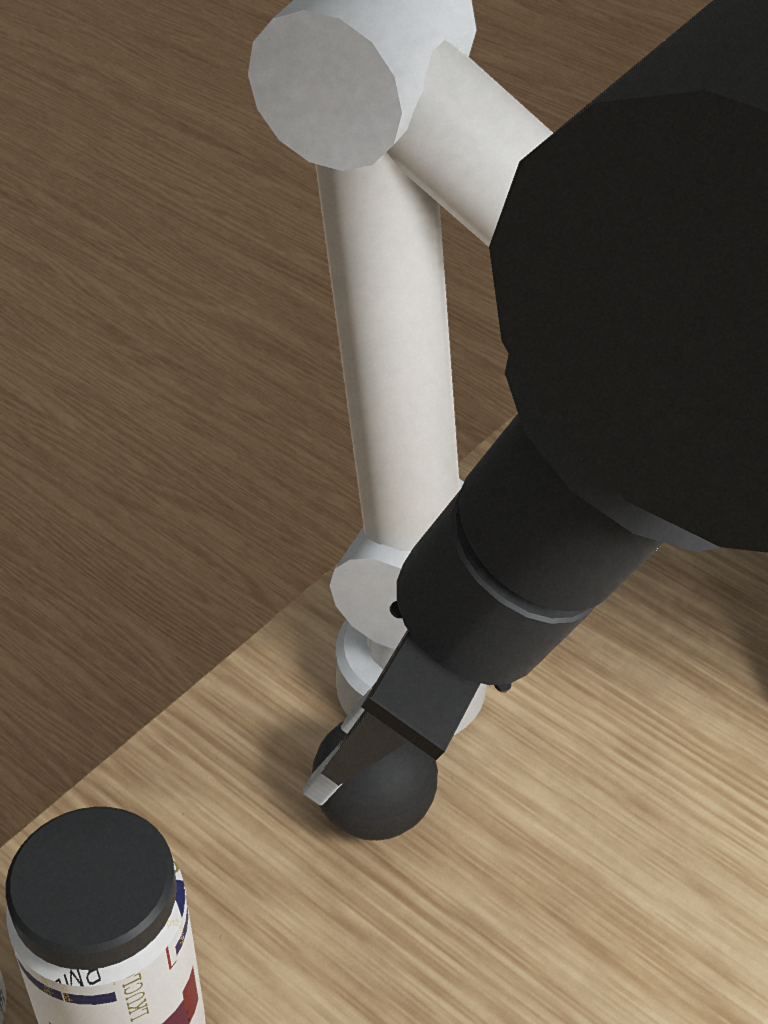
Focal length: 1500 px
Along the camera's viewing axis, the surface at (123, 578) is 168cm out.
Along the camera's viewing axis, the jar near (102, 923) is 51cm out.
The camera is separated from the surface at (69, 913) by 52cm.
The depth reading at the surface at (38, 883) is 53cm.
